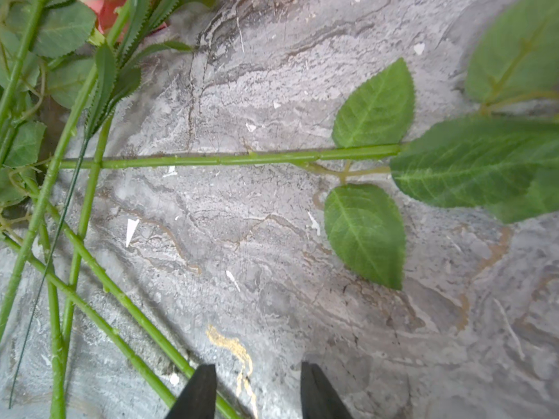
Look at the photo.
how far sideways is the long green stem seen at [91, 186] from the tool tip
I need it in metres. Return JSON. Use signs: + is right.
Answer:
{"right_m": -0.118}
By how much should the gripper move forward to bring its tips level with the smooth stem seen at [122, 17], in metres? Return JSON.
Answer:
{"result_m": 0.121}
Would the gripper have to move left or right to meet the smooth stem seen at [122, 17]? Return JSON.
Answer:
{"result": "left"}
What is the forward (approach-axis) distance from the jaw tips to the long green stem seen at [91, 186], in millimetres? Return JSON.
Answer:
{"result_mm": 110}
